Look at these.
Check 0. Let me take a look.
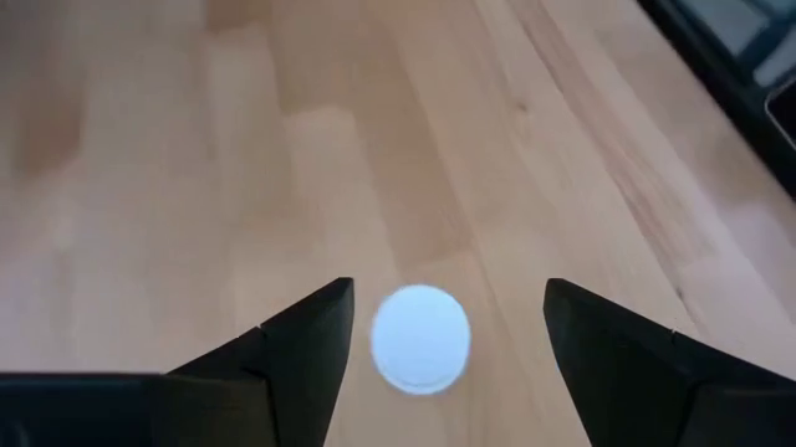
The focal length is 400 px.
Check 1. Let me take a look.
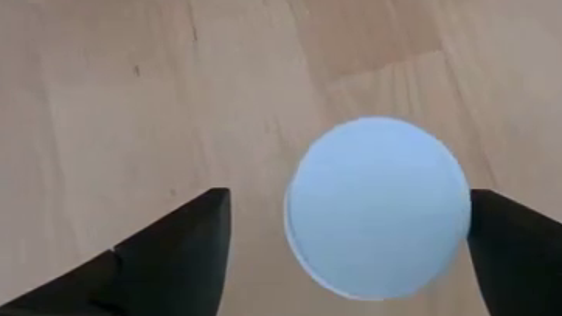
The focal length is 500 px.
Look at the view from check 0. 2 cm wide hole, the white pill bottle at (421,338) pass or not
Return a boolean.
false
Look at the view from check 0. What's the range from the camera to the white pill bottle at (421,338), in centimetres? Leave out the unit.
14.7
